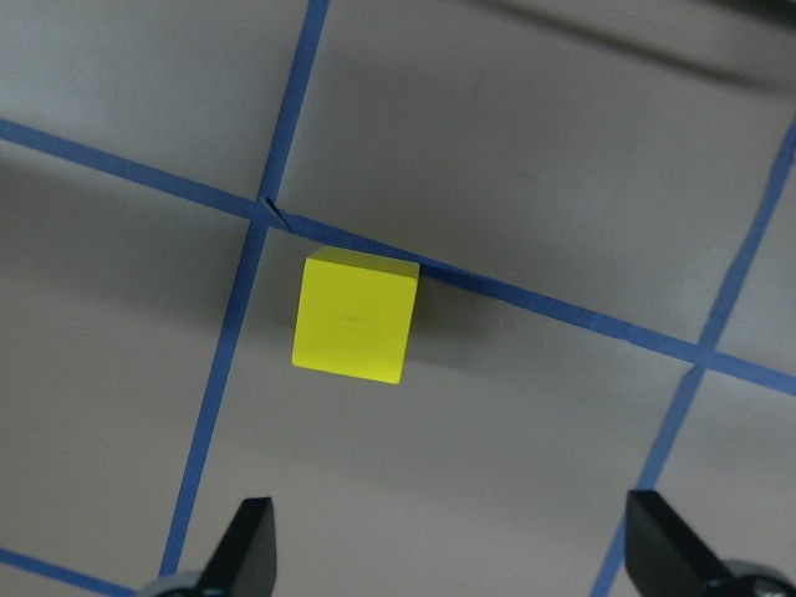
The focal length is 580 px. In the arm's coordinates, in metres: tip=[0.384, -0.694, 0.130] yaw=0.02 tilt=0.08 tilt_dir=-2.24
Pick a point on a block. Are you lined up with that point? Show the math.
Block: at (357, 295)
Spot straight below the gripper: (439, 365)
Gap right in the image ≈ -0.034 m
Gap up in the image ≈ 0.046 m
Image right, in the arm's axes = (cos(yaw), sin(yaw)) = (cos(0.02), sin(0.02)) = (1.000, 0.020)
Image up, in the arm's axes = (-sin(yaw), cos(yaw)) = (-0.020, 1.000)
Move = gap right × image right + gap up × image up = -0.034 × (1.000, 0.020) + 0.046 × (-0.020, 1.000) = (-0.035, 0.045) m
New position = tip + move = (0.384, -0.694) + (-0.035, 0.045) = (0.349, -0.649) m
Distance to move = √((-0.035)² + 0.045²) = 0.057 m
Lined up (within 0.02 m)? 0.057 ≥ 0.02, so no
